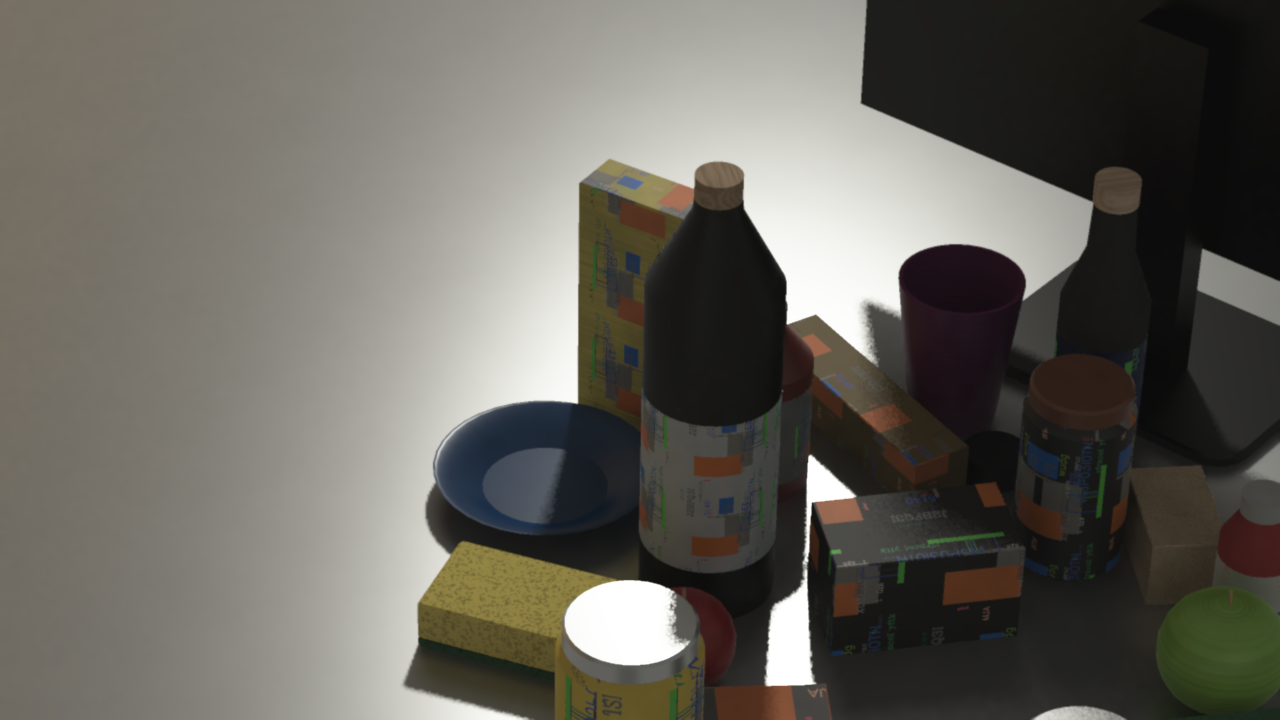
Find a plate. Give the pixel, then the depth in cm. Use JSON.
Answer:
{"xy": [541, 467], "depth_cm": 250.5}

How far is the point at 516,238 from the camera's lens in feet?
8.994

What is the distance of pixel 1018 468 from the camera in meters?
2.402

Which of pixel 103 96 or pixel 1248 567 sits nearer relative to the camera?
pixel 1248 567

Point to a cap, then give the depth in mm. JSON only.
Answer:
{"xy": [993, 459], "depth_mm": 2493}

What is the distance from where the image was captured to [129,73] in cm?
292.6

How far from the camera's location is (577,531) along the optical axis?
2422 mm

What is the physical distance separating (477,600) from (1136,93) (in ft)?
1.855

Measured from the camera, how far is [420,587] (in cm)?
240.4

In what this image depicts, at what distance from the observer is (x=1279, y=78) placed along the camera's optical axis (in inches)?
95.95

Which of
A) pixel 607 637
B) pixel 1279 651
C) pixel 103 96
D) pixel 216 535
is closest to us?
pixel 607 637

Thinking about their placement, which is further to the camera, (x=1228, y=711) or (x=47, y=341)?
(x=47, y=341)

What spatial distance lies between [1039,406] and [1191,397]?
9.99 inches

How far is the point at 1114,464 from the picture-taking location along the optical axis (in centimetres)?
236.6

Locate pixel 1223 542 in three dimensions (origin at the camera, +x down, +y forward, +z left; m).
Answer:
(0.114, 2.324, -0.365)

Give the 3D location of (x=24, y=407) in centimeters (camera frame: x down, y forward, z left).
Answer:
(3.3, 255.8, 42.4)

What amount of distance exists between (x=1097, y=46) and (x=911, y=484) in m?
0.329

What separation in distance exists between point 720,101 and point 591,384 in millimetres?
429

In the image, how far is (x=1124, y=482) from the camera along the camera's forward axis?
93.93 inches
